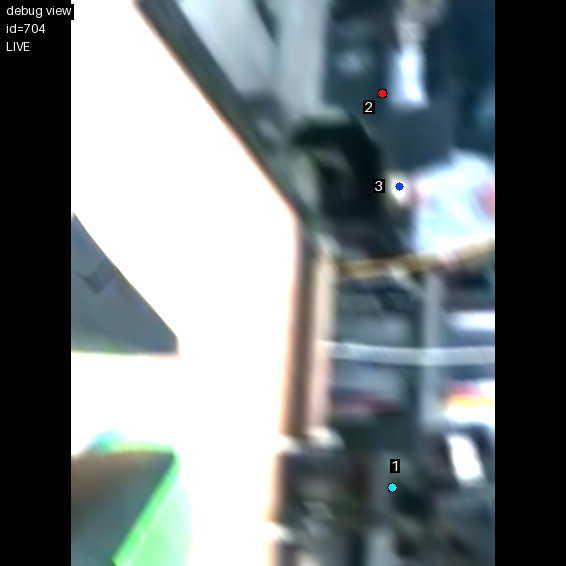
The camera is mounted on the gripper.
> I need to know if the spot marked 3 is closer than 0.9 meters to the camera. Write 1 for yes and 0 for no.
0
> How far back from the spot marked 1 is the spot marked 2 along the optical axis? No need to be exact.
Depth difference is 1.5 meters.
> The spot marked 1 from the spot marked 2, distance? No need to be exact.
Approximately 1.7 meters.
